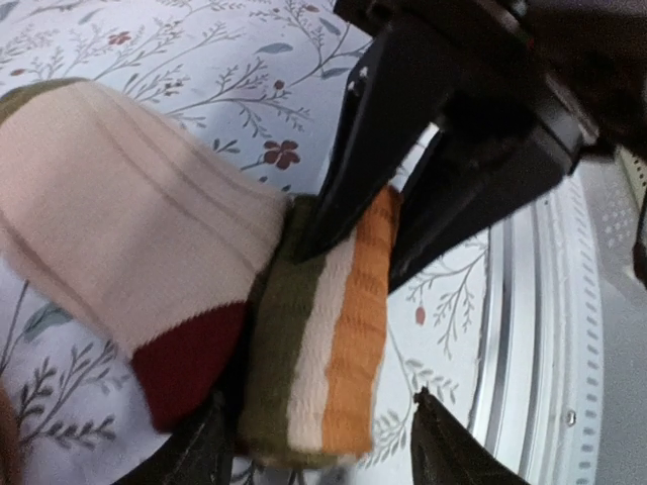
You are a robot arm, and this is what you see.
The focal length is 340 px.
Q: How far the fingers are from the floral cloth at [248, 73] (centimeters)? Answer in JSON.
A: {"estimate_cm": 16.4}
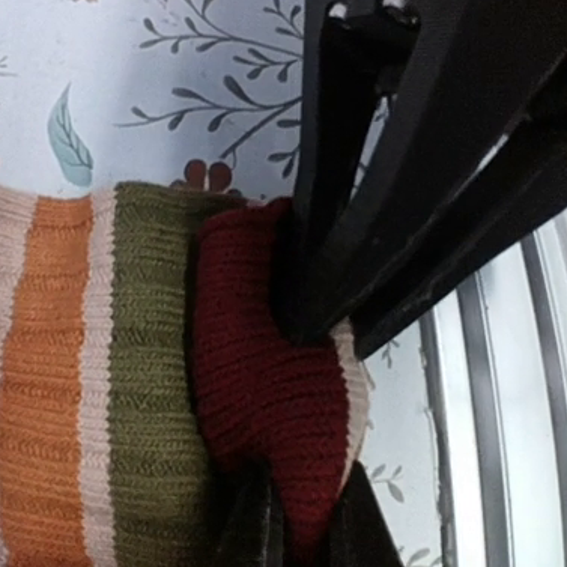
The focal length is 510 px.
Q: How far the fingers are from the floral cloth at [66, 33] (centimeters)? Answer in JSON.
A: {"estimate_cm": 13.5}
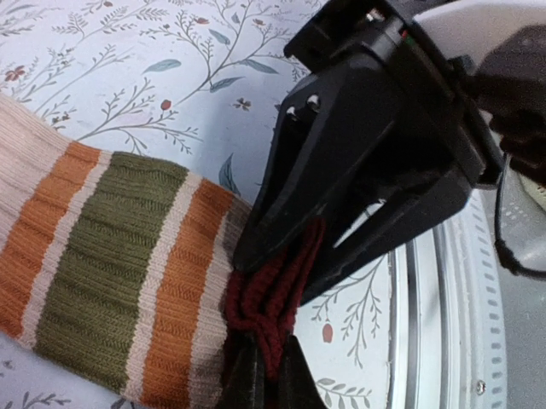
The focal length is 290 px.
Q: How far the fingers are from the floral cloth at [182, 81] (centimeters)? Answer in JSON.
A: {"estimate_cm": 14.5}
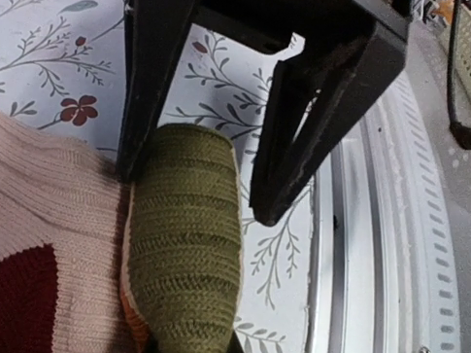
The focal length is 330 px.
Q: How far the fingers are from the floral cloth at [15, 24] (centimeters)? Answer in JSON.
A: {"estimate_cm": 17.8}
